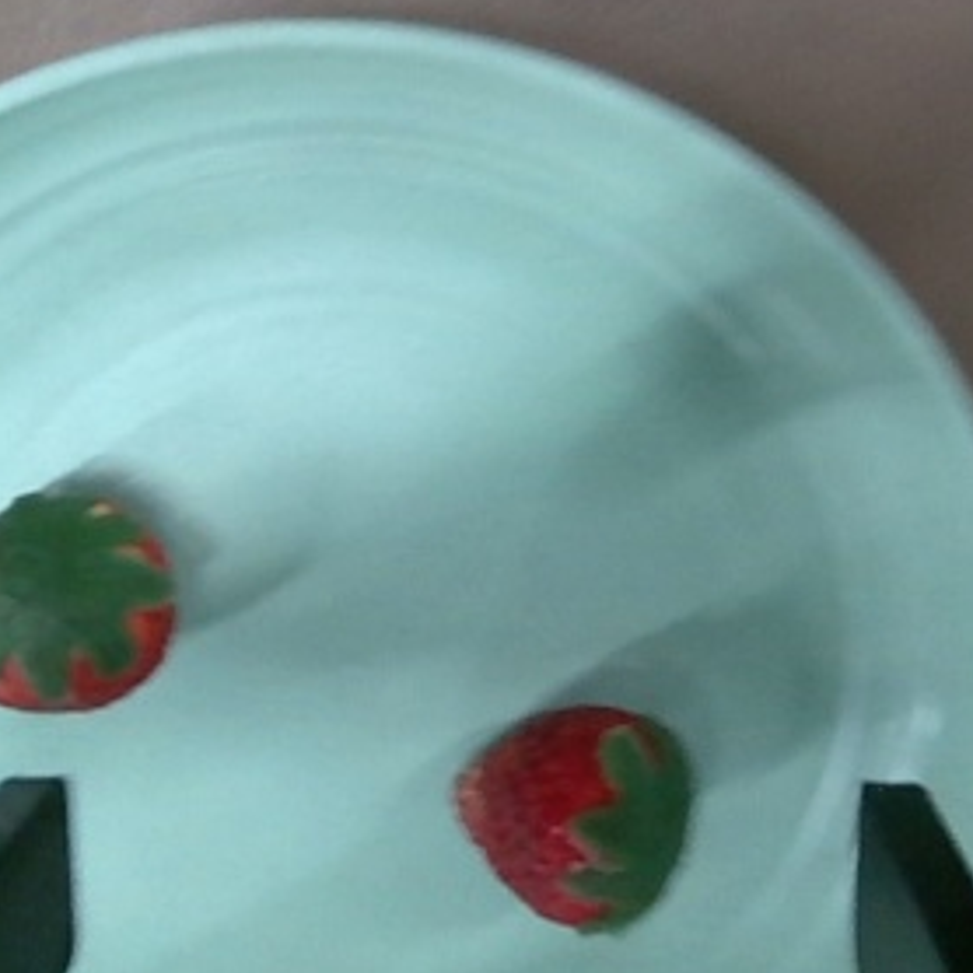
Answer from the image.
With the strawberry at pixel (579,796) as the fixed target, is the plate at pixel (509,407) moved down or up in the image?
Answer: down
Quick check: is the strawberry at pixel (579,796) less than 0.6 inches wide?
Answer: no
